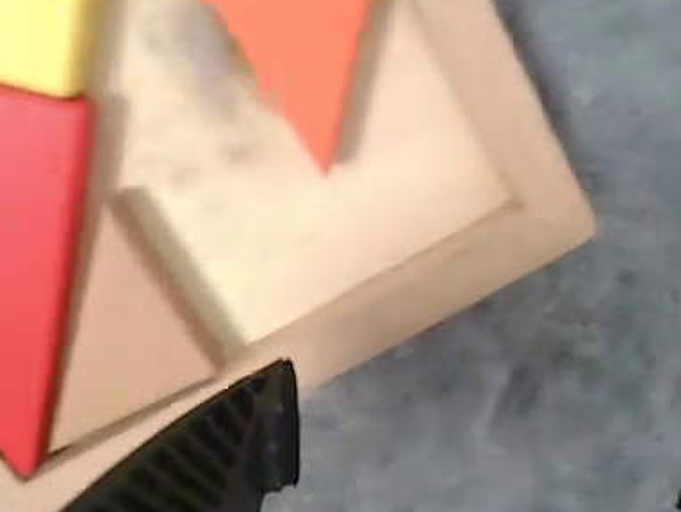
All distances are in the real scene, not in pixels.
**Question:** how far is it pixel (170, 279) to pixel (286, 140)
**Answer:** 3.2 cm

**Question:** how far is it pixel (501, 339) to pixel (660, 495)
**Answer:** 5.0 cm

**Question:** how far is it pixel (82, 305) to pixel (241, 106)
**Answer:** 4.4 cm

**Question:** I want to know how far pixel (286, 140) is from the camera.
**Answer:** 13.4 cm

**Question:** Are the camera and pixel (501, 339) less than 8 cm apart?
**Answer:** no

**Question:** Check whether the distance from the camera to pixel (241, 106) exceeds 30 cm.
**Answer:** no

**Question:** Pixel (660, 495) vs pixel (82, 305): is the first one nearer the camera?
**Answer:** no

